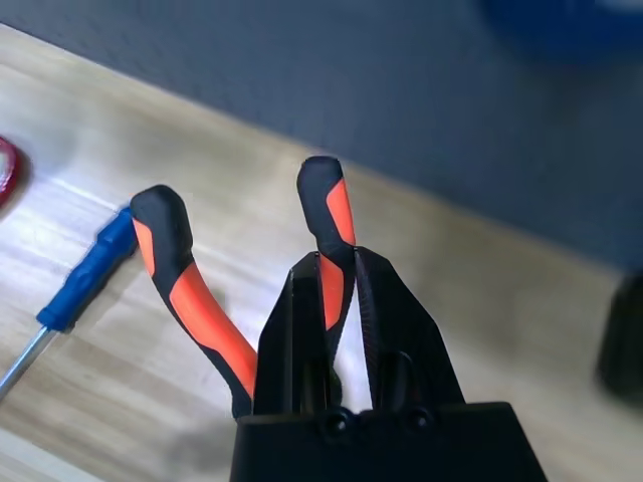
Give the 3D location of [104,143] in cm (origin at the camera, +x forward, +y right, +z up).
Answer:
(27.9, -15.0, 6.9)

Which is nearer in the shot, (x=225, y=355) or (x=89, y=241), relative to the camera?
(x=225, y=355)

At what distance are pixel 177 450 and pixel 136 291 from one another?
0.09m

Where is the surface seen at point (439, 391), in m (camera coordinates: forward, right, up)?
(0.077, 0.024, -0.029)

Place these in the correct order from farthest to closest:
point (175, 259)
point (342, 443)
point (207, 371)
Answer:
point (207, 371) → point (175, 259) → point (342, 443)

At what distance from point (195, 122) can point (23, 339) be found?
0.578ft

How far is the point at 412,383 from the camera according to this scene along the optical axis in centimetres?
8.0

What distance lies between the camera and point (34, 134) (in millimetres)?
277

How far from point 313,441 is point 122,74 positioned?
31.6 centimetres

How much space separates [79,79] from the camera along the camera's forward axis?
296 mm

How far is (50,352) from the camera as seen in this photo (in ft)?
0.72

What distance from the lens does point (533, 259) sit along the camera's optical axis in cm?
25.9

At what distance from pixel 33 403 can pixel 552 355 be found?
29.5cm

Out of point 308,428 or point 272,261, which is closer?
point 308,428

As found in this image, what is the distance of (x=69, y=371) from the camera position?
21.7cm

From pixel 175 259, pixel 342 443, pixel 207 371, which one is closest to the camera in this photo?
pixel 342 443

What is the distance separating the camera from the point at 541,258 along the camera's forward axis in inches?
10.22

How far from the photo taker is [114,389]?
21.6 centimetres

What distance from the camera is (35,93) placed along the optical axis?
0.29 m

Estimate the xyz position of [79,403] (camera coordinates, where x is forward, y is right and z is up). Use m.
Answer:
(0.211, -0.127, -0.088)

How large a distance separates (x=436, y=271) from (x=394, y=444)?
20.3cm

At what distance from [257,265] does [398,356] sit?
0.575 ft
